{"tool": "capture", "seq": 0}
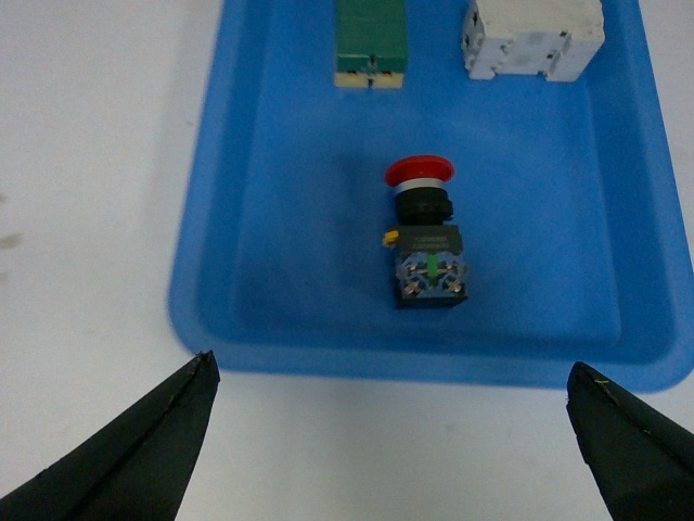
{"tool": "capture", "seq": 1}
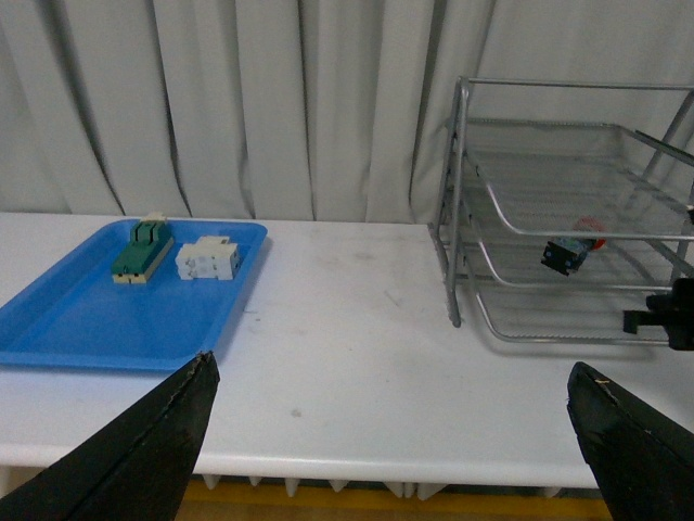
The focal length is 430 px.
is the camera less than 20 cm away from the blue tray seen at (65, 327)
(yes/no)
no
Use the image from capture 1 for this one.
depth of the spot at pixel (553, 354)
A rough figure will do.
49 cm
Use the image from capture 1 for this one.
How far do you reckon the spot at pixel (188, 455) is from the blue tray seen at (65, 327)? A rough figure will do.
53 cm
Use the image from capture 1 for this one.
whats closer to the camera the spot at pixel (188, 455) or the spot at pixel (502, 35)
the spot at pixel (188, 455)
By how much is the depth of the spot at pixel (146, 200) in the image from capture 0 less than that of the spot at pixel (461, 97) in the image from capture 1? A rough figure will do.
25 cm
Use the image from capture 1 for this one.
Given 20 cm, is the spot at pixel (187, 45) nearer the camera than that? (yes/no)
no
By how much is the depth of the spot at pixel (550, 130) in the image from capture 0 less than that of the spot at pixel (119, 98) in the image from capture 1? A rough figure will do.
36 cm
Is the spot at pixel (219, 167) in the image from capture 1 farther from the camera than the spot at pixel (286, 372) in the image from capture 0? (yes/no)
yes
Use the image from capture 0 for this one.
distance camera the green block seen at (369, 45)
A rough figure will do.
27 cm
